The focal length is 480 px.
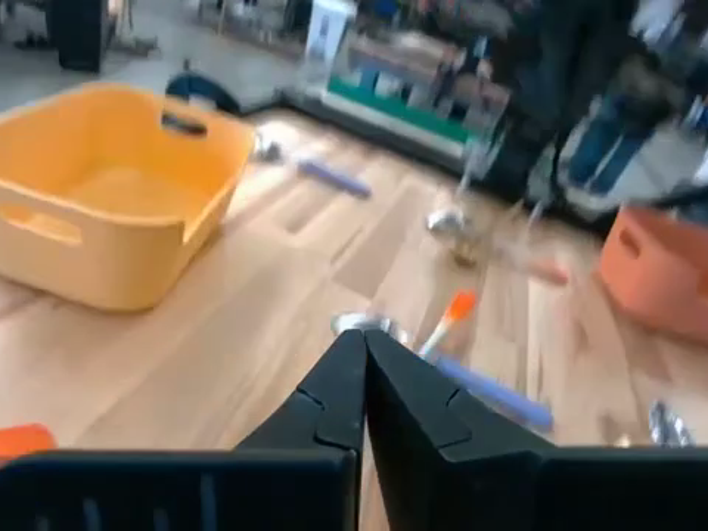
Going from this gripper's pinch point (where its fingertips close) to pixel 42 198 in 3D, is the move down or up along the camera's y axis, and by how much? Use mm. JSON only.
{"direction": "up", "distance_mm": 55}

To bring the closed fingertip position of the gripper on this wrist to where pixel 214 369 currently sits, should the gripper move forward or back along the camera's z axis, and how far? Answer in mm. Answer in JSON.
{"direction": "forward", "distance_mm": 173}

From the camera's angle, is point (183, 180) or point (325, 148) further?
point (325, 148)

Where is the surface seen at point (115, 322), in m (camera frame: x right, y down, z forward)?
(-0.149, 0.035, 0.288)

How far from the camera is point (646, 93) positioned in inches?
13.32

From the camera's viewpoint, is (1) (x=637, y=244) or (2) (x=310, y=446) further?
(1) (x=637, y=244)

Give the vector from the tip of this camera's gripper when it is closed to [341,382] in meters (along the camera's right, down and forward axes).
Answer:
(-0.005, -0.001, -0.033)

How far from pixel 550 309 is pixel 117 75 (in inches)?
139.55

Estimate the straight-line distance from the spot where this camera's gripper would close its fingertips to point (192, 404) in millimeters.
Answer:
182

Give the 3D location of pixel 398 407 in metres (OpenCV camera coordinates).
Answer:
(0.007, 0.022, 0.074)

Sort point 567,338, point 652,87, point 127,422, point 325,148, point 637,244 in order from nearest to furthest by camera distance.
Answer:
point 127,422 → point 652,87 → point 567,338 → point 637,244 → point 325,148

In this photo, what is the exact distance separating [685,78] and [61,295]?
428 mm

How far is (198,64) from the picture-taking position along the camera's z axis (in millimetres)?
3923

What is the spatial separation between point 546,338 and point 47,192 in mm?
433

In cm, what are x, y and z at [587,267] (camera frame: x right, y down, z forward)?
(28.1, 0.3, 59.5)

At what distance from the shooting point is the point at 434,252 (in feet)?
1.644

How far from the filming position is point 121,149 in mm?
431

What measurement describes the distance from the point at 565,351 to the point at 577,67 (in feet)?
0.750

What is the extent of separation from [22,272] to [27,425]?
105 mm

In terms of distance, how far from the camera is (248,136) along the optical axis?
1.403ft

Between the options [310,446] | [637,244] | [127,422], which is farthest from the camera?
[637,244]

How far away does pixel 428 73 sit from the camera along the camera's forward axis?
5.449 feet

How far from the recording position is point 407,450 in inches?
2.78

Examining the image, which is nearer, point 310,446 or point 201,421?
point 310,446

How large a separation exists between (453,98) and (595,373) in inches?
56.57

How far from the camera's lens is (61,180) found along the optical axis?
1.220ft

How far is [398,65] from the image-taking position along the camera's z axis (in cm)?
168.5
